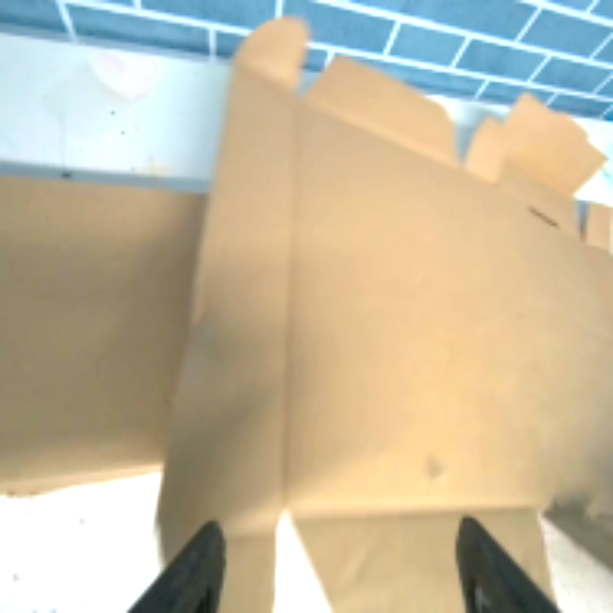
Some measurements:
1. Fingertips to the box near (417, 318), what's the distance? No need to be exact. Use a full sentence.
The straight-line distance between the gripper tips and the box near (417, 318) is 154 millimeters.
